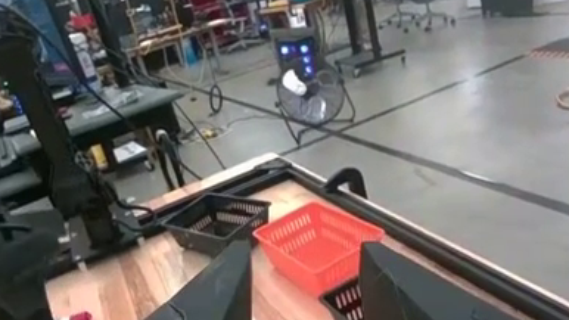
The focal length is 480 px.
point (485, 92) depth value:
12.5 ft
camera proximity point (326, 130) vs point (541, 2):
point (326, 130)
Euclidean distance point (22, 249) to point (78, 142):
2.9 ft
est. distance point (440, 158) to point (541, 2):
10.7 ft
